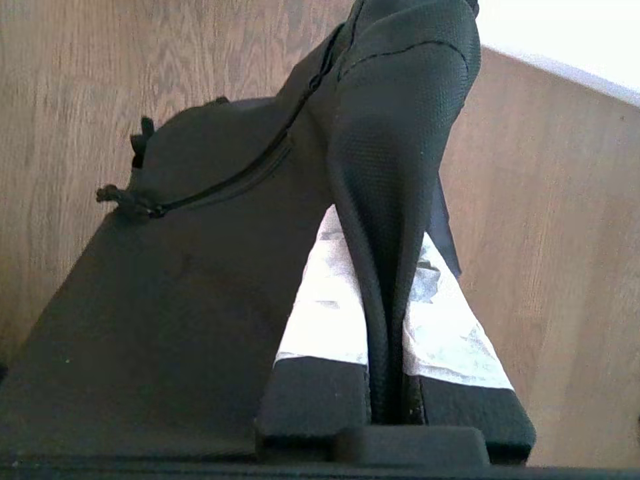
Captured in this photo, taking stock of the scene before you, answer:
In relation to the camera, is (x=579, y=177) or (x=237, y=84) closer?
(x=237, y=84)

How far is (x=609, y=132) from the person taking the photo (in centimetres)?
92.4

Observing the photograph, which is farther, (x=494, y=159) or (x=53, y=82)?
(x=494, y=159)

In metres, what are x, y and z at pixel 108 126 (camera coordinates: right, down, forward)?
(-0.289, -0.155, 0.594)

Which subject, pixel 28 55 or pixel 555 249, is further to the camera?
pixel 555 249

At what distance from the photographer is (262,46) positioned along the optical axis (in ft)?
2.179

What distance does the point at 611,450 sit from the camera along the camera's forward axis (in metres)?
1.043

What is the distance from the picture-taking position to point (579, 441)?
100.5 cm

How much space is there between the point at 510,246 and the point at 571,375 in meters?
0.359

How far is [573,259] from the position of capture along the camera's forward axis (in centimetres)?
94.0

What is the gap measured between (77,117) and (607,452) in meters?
1.332

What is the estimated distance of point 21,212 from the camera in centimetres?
56.4

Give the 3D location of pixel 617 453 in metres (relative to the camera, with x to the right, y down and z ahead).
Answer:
(0.751, 0.537, 1.052)

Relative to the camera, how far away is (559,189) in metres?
0.902

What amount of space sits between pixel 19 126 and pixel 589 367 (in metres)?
1.187

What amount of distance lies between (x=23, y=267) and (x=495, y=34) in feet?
2.600

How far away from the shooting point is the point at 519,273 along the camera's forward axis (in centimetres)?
90.3
